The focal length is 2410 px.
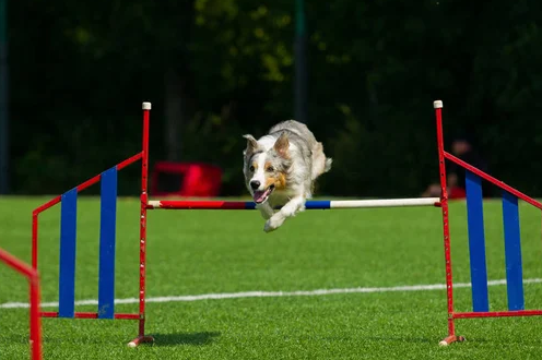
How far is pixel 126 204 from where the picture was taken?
186 feet

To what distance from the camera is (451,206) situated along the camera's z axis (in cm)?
5058

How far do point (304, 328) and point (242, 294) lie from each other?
199 inches

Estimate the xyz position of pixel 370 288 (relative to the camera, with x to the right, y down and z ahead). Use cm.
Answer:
(101, 110, 2436)

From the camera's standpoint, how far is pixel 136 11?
77.2 meters

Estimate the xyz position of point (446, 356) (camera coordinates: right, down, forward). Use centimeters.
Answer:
(114, 114, 1562)

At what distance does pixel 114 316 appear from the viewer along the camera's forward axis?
1679 centimetres

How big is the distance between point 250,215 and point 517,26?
16920mm

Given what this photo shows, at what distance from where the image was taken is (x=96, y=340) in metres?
17.8

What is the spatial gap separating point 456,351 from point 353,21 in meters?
56.9

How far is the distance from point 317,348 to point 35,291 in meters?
7.32

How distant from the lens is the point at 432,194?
55.2m

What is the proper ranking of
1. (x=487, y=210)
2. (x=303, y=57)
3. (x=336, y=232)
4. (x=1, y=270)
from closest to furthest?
(x=1, y=270) < (x=336, y=232) < (x=487, y=210) < (x=303, y=57)

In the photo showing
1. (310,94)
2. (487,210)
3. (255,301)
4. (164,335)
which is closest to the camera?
(164,335)

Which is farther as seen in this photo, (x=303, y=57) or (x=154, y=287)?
(x=303, y=57)

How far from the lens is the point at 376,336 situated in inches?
692

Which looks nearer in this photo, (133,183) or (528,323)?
(528,323)

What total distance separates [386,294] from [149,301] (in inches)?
90.3

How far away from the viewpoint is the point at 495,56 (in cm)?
6392

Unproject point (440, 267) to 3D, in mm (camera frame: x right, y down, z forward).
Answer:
(1994, 1032, 28316)

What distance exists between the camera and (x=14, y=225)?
44.5 m

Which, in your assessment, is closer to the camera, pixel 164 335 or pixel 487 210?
pixel 164 335

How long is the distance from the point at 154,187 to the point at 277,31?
15.1 metres
